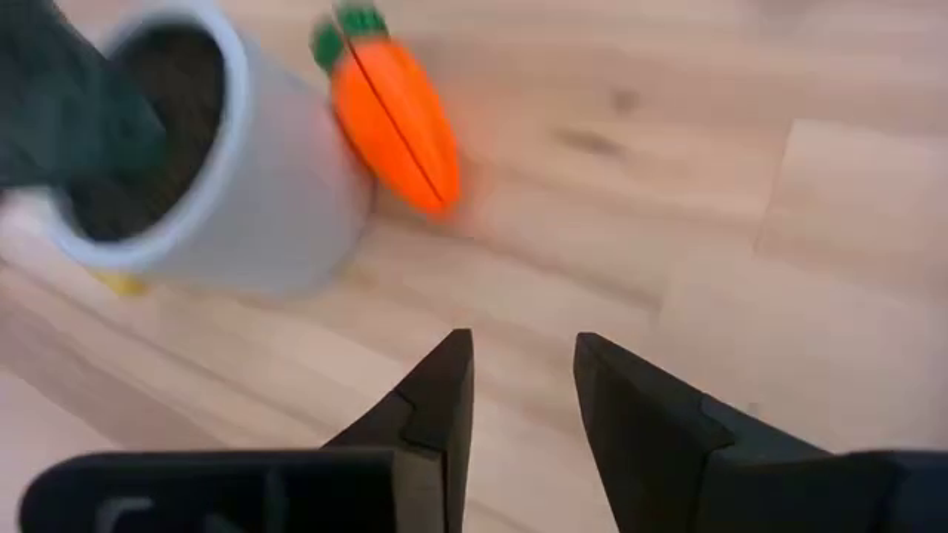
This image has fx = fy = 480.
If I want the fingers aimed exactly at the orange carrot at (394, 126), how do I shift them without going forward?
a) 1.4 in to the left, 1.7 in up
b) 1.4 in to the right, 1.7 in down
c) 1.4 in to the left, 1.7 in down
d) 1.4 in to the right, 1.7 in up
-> a
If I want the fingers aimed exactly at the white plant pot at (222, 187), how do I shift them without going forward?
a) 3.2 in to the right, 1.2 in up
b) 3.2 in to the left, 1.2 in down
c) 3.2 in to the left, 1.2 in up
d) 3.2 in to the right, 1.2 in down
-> c
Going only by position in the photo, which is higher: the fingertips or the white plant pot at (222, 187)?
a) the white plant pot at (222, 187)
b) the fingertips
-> a
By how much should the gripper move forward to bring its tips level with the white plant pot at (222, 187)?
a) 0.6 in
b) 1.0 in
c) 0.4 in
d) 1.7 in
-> d
